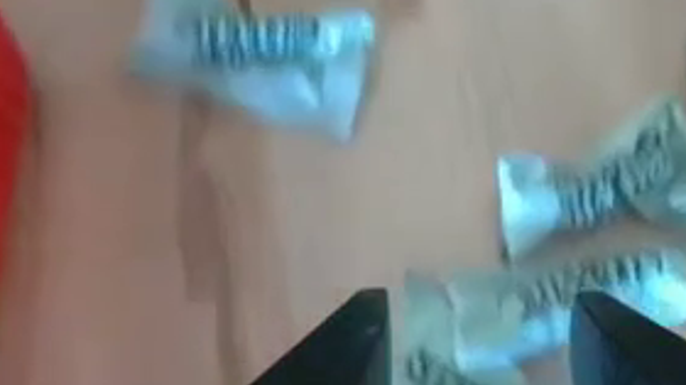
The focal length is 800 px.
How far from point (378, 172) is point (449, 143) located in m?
0.018

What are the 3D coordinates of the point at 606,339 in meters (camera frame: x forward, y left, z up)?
(0.087, -0.030, -0.017)

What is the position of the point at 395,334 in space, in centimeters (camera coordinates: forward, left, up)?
(17.7, -1.2, -3.2)

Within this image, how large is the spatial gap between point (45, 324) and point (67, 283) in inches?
0.41

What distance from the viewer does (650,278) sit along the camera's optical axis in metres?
0.163

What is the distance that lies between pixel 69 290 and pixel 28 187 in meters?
0.028

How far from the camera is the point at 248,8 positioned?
20.4cm

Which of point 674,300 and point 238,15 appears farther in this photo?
point 238,15

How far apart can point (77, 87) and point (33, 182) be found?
0.085ft

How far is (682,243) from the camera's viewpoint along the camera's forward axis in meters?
0.171

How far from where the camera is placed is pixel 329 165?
0.191 metres

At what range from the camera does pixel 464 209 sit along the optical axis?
18.4cm

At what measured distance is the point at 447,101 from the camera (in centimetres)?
19.2

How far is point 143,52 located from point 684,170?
13.0cm

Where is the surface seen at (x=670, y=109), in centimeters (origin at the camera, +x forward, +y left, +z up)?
(17.6, -7.5, 1.9)

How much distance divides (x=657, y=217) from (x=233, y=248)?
3.78 inches

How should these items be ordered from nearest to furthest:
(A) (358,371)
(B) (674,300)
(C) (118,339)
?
(A) (358,371) < (B) (674,300) < (C) (118,339)

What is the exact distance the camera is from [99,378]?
0.184m

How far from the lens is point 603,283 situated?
0.541 feet

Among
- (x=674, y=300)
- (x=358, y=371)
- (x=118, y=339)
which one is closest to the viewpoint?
(x=358, y=371)

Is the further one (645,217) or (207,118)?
(207,118)

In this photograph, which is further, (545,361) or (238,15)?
(238,15)

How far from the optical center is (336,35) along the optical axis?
0.632 feet
